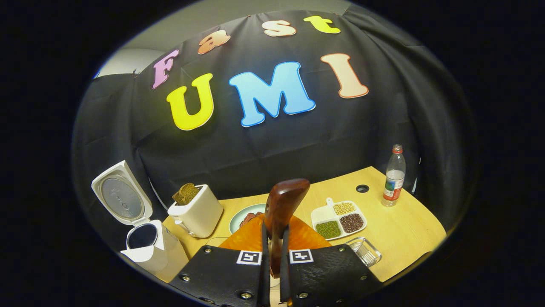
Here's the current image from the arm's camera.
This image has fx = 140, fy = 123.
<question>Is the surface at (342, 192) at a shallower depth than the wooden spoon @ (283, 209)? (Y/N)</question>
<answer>N</answer>
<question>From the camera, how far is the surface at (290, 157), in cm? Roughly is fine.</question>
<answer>It's 65 centimeters away.</answer>
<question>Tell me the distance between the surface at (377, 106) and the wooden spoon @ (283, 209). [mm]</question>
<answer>Around 773 millimeters, point to point.</answer>
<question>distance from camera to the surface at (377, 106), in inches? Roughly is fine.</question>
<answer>20 inches or so.</answer>
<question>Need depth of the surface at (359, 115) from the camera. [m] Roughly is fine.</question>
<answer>0.55 meters from the camera.</answer>
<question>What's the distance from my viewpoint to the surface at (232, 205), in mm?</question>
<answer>601 millimeters, roughly.</answer>
